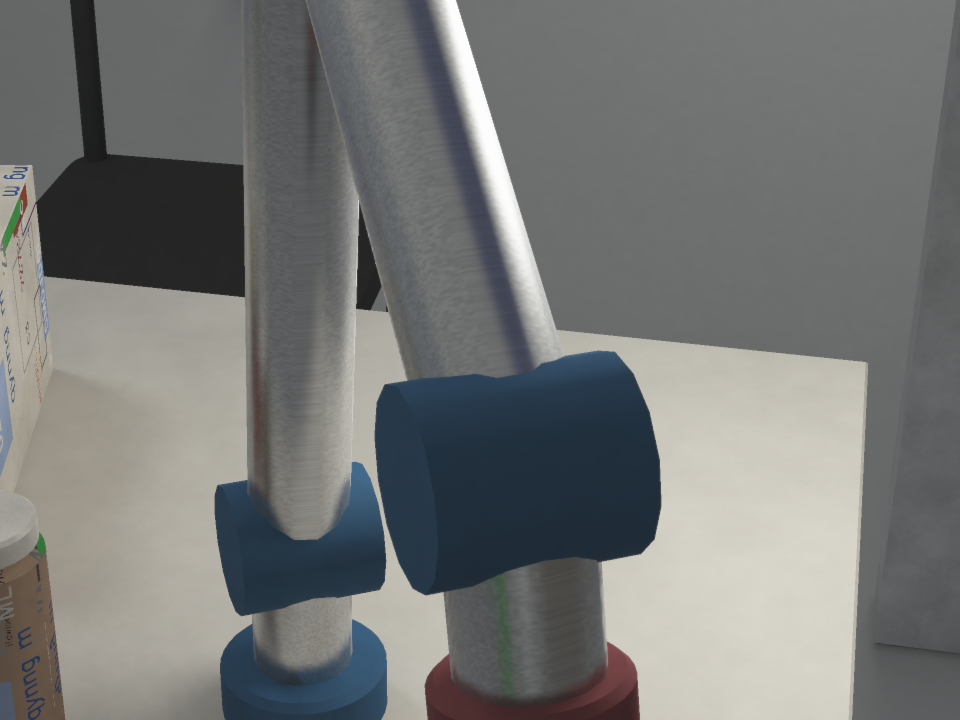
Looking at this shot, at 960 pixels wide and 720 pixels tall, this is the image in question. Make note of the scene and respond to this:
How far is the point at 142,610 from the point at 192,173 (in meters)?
1.332

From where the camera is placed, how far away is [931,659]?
2.317 metres

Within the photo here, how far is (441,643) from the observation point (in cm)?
109.8

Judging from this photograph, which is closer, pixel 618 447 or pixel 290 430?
pixel 618 447

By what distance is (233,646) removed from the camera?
1036 millimetres

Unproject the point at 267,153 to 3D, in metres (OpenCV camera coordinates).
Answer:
(-0.090, -0.088, 0.833)

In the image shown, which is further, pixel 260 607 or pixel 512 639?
pixel 260 607

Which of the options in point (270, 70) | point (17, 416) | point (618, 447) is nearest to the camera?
point (618, 447)

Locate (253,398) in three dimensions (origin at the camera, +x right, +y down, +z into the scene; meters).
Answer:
(-0.107, 0.018, 0.922)

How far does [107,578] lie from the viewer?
1.148m

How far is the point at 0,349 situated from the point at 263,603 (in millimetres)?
312

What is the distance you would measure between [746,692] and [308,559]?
0.263 metres

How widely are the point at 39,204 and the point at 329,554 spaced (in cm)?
143.8

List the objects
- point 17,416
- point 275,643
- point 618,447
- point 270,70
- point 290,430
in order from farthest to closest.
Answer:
point 17,416 > point 275,643 > point 290,430 > point 270,70 > point 618,447

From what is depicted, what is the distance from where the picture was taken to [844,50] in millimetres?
4132

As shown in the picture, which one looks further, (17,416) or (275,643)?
(17,416)

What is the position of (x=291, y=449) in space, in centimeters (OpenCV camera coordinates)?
(-8.9, 4.2, 92.7)

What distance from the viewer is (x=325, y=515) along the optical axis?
0.958m

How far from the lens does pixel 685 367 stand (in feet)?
4.524

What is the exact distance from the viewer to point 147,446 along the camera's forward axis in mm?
1277

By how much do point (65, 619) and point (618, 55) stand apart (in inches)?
122.81

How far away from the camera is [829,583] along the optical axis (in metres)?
1.154

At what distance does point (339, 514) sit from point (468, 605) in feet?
1.174
